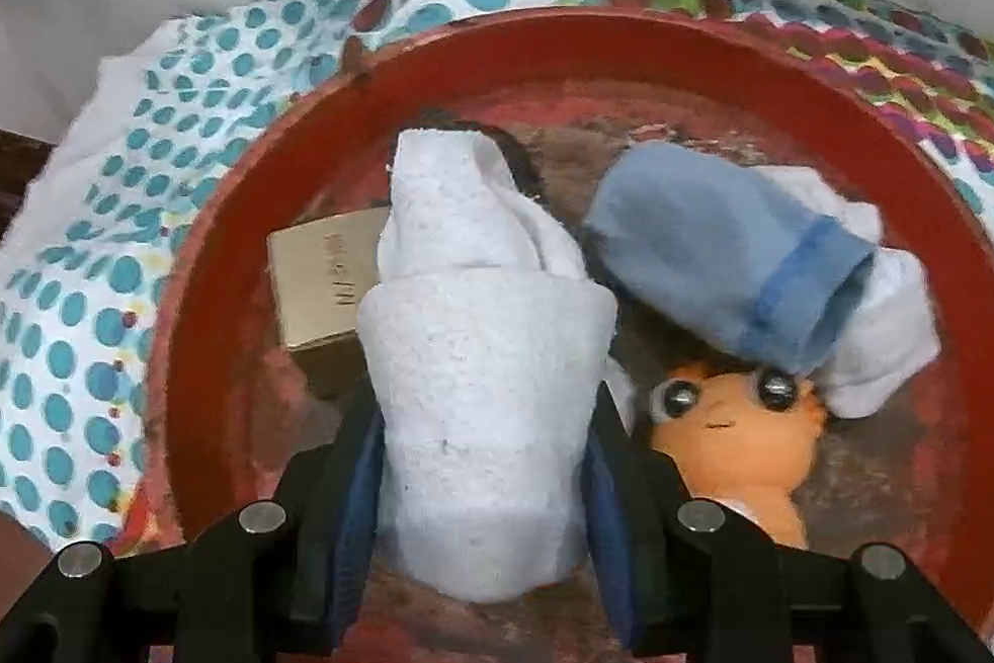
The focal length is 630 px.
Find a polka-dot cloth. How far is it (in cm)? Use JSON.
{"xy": [937, 80], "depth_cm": 31.5}
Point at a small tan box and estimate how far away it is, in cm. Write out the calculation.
Position in the image: (324, 262)
Opposite edges: (304, 372), (329, 216)
Size in the image = sqrt((329 - 304)^2 + (372 - 216)^2) = 158 px
True size ≈ 5.1 cm
Depth = focal length * true size / size in the image = 630 * 5.1 / 158 = 20.3 cm
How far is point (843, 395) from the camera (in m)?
0.19
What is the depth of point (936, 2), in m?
0.35
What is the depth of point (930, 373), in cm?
20.8
